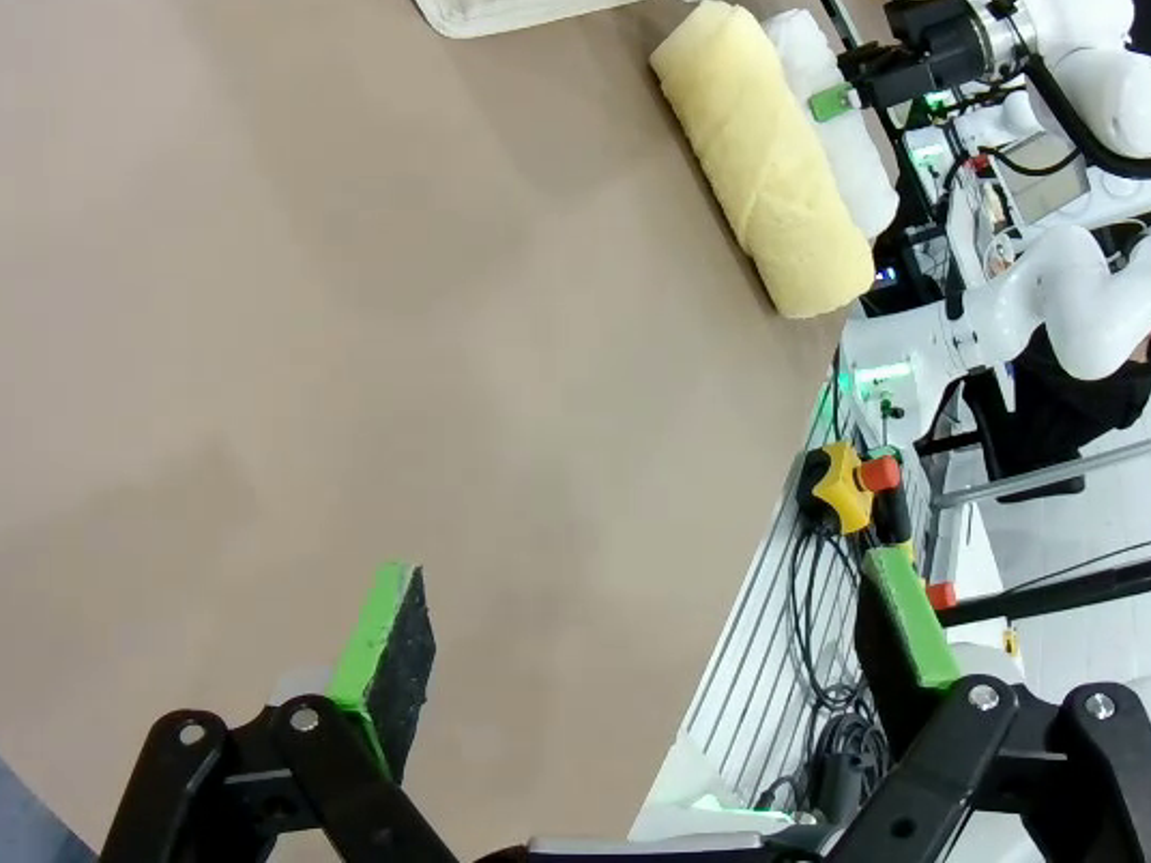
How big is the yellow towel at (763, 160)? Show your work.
Real size ≈ 21.7 cm
Edge pixels: (691, 16), (838, 307)
Apparent size = √((838 − 691)² + (307 − 16)²) = 326 px
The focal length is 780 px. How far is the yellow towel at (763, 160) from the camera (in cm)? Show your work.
Distance from the camera = focal length × real size ÷ apparent size = 780 × 21.7 ÷ 326 = 51.9 cm
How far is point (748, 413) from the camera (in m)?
0.477
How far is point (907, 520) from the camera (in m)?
0.964
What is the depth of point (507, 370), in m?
0.315
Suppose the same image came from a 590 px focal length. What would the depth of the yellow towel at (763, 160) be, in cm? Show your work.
Distance from the camera = focal length × real size ÷ apparent size = 590 × 21.7 ÷ 326 = 39.3 cm
